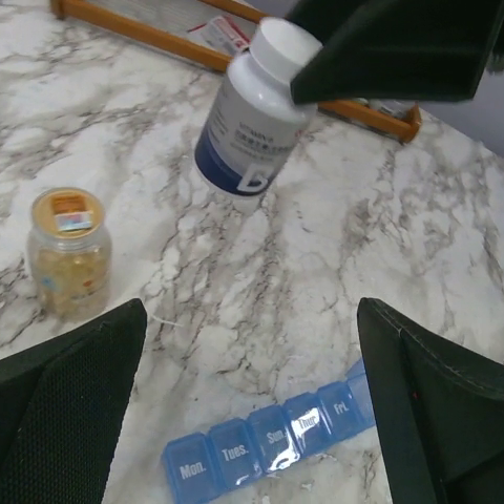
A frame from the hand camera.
The width of the bottle at (254, 126) is 0.046 meters.
A ruler laid along the bottle at (254, 126) would read about 0.092 meters.
